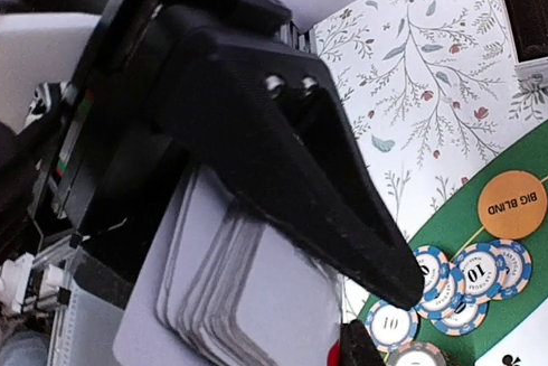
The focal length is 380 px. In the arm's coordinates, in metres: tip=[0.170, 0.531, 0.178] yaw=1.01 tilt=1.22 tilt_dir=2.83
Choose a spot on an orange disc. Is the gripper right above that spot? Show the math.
Orange disc: pixel (513, 198)
Where the gripper would land: (466, 361)
Gap right in the picture: about 0.055 m
Gap up in the picture: about 0.095 m
Picture right, in the arm's axes = (cos(yaw), sin(yaw)) = (cos(1.01), sin(1.01)) = (0.532, 0.847)
Picture up, in the arm's axes = (-sin(yaw), cos(yaw)) = (-0.847, 0.532)
Move = gap right * picture right + gap up * picture up = 0.055 * (0.532, 0.847) + 0.095 * (-0.847, 0.532) = (-0.051, 0.097) m
Goal = tip + move = (0.170, 0.531) + (-0.051, 0.097) = (0.119, 0.628) m
Distance to move = sqrt((-0.051)^2 + 0.097^2) = 0.110 m
Lined up (within 0.02 m)? 0.110 >= 0.02, so no
